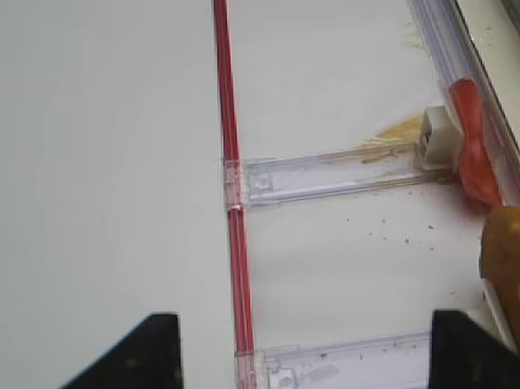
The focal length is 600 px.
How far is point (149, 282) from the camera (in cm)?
34.2
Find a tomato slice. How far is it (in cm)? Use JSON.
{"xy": [475, 170], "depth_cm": 33.7}
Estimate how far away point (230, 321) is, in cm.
32.9
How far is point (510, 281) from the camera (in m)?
0.268
